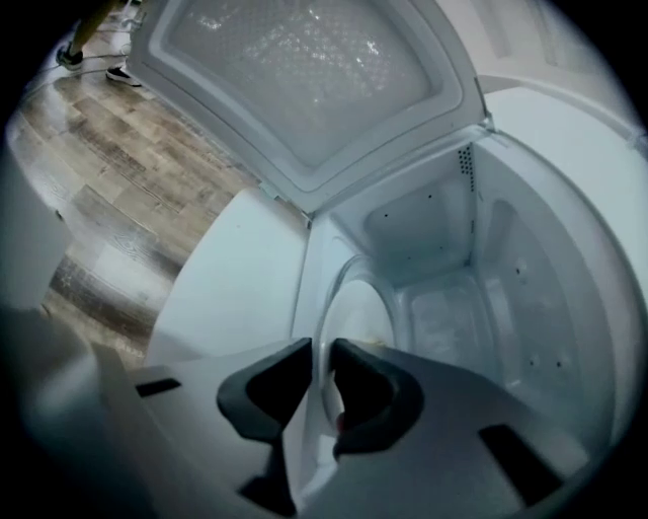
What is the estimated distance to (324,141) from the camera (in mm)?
127

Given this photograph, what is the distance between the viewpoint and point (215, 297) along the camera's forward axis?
3.99 inches

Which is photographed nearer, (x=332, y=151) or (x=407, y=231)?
(x=332, y=151)

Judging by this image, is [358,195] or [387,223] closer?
[358,195]

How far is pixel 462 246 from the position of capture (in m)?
0.223

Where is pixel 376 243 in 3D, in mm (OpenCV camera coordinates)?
(80, -26, 233)

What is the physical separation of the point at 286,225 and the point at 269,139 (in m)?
0.099

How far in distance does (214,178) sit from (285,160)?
59.9cm

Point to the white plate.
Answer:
(354, 314)

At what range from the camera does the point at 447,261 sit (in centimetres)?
25.5

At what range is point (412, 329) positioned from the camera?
0.278m

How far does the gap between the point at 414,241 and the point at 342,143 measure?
7.26 inches

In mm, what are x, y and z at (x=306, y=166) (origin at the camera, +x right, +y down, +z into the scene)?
(-21, -101, 149)

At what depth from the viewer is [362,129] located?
0.112 meters

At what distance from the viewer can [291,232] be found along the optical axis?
0.187 meters

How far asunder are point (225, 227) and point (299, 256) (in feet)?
0.288

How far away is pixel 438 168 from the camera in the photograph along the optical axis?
4.65 inches

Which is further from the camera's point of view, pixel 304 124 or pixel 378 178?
pixel 378 178
